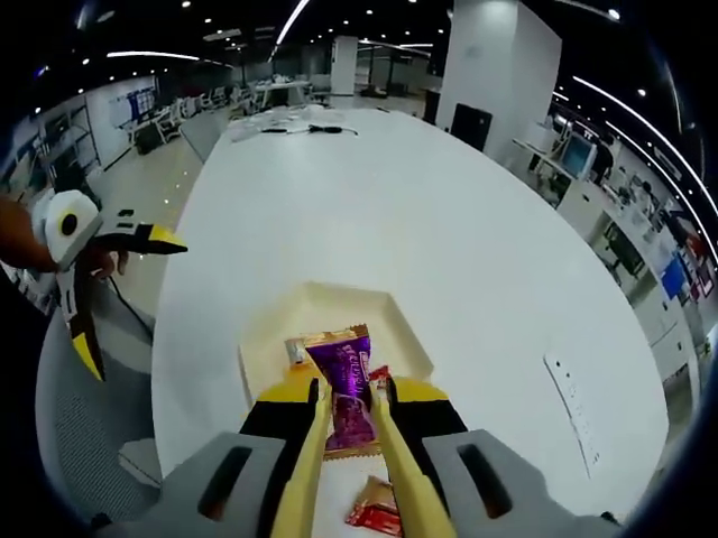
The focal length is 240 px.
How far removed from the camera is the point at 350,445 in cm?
10.0

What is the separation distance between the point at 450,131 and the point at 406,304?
8.475 feet

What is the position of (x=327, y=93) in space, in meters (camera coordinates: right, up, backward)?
(-0.674, 4.427, -4.509)

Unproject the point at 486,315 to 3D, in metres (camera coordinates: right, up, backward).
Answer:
(0.206, -0.064, -0.327)

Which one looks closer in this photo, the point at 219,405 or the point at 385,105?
the point at 219,405

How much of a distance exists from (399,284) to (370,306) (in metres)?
0.07

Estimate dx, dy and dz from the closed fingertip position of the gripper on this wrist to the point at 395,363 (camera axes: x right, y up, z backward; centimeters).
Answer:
(3.7, -5.1, -13.9)

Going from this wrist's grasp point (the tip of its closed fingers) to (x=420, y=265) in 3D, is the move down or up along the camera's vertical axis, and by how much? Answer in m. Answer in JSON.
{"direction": "up", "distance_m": 0.072}

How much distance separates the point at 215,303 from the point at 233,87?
23.250 ft

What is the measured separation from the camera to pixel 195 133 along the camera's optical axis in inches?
25.91

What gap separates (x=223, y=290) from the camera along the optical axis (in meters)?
0.32

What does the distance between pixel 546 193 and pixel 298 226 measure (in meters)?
3.08

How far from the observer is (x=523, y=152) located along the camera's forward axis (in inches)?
75.49

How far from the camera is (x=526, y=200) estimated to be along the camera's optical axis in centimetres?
63.8

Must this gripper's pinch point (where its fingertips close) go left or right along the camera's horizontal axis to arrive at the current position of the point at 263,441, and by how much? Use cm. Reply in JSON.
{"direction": "left", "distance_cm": 3.8}

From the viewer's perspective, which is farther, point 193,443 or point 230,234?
point 230,234

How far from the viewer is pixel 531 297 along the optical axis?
356 millimetres

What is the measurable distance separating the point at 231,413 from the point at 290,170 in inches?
22.80

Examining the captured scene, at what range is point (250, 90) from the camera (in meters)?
4.17

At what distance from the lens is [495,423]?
21.8cm

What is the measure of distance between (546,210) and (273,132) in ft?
3.72

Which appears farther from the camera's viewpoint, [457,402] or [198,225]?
[198,225]

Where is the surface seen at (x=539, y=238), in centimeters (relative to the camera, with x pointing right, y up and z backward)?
(49.8, 9.9, -49.2)

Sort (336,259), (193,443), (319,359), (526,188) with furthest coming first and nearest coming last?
(526,188) → (336,259) → (193,443) → (319,359)

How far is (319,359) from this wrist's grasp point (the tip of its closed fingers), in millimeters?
33

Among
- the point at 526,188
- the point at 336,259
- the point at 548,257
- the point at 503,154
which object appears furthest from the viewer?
the point at 503,154

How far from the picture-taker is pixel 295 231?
0.42 m
